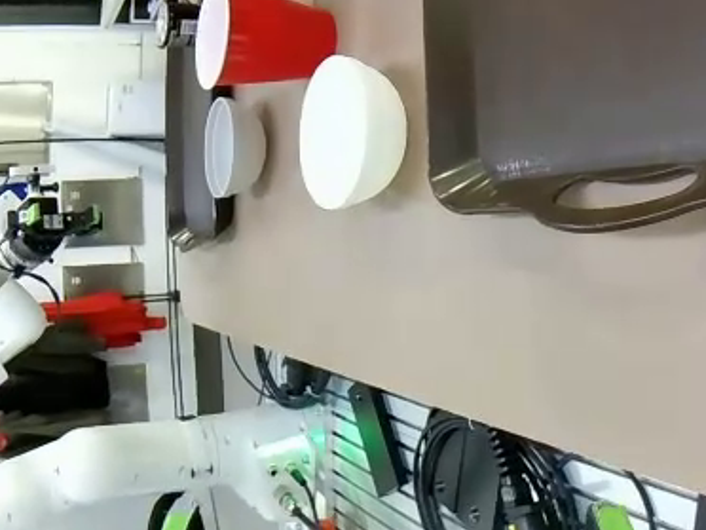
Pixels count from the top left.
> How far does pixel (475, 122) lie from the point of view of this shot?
Approximately 419 mm
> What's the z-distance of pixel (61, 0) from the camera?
Approximately 3812 mm
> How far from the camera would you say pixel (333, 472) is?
Approximately 973 mm
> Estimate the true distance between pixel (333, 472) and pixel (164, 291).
Approximately 3588 mm
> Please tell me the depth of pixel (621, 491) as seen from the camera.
Approximately 505 mm
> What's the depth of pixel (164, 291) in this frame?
Approximately 4354 mm
